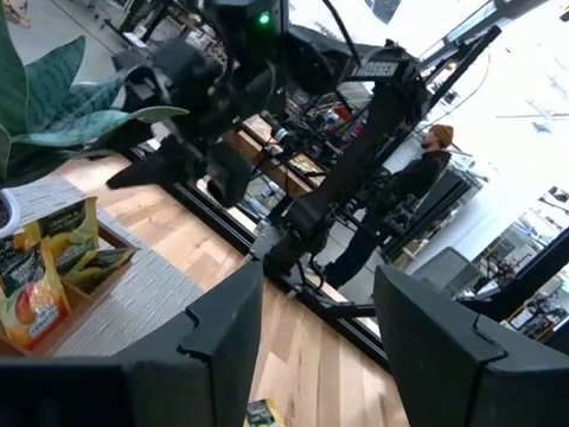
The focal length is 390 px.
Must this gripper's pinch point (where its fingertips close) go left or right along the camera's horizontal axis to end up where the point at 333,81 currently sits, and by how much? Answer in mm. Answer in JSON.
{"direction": "right", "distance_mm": 43}

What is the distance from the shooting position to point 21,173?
0.278 meters

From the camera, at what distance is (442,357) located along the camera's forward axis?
6.9 centimetres

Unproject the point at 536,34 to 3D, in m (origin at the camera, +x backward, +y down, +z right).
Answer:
(-3.876, -1.831, 2.589)

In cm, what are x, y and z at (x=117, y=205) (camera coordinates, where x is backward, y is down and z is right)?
(-58.7, -1.1, -25.3)

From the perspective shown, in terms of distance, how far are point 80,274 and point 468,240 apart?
483.3 cm

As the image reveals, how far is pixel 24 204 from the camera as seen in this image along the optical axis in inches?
17.89

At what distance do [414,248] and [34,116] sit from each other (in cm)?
468.8

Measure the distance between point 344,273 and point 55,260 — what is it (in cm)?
275.8

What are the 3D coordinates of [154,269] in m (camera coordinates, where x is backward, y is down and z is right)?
(-0.521, 0.076, -0.175)

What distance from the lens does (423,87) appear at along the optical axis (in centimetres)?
56.8

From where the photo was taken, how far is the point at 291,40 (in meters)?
0.393

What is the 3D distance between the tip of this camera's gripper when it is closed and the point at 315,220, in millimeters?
587

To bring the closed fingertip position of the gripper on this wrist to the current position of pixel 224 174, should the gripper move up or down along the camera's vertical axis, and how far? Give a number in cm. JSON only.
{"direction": "up", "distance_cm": 5.5}

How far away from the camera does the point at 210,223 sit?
0.750 metres

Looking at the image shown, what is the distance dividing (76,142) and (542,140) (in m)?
5.162

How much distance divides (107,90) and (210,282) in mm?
344

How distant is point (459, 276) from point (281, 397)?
3681 millimetres

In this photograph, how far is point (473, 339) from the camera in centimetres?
6.4

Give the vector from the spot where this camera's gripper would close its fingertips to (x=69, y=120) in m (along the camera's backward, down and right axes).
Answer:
(-0.174, -0.088, -0.170)

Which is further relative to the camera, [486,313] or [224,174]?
[486,313]

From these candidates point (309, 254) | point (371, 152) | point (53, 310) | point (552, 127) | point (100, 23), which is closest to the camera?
point (53, 310)

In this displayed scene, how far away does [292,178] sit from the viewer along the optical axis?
1877 mm

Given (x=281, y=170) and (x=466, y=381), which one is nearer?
(x=466, y=381)

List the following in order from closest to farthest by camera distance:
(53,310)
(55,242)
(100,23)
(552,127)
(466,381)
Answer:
(466,381) → (53,310) → (55,242) → (552,127) → (100,23)

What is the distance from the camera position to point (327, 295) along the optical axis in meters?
0.802

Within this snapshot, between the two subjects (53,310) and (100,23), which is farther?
(100,23)
